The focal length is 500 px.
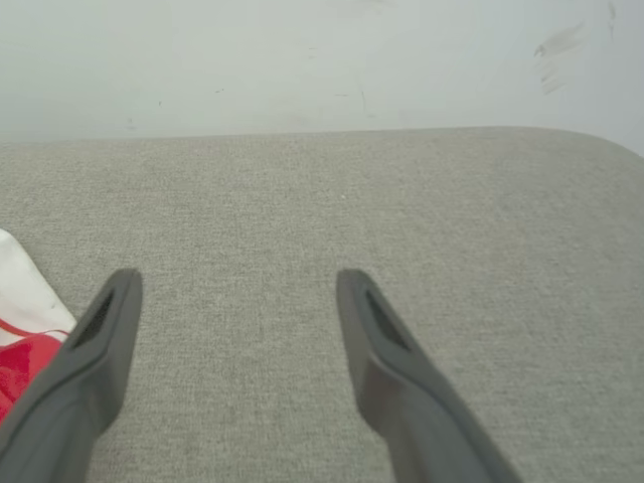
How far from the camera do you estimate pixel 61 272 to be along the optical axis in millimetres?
246

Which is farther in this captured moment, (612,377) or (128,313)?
(612,377)

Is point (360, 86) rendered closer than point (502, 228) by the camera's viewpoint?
No

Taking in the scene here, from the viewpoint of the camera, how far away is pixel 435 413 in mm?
76

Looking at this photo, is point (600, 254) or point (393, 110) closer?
point (600, 254)

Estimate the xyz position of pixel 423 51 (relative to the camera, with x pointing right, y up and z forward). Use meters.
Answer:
(0.106, 0.203, 0.556)

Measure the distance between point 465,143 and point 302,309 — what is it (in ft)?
0.794

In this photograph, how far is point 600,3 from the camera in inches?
21.86

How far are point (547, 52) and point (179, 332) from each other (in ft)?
1.738

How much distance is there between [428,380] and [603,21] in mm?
613

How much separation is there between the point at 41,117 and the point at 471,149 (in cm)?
45.7

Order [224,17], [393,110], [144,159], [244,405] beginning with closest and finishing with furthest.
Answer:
[244,405], [144,159], [224,17], [393,110]

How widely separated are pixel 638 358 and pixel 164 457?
0.216 metres

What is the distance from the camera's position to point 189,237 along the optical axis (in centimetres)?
28.0

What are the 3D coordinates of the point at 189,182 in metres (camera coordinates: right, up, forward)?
(-0.091, 0.041, 0.333)

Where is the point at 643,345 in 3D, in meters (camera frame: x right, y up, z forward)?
(0.150, -0.049, 0.254)

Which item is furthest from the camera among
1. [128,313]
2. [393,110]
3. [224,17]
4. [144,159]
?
[393,110]

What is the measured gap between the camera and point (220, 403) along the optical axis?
199 millimetres

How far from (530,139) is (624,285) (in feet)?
0.612

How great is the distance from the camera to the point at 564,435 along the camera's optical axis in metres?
0.210

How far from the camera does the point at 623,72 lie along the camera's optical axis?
60.6 centimetres

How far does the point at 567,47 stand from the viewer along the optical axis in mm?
577

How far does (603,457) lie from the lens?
205mm
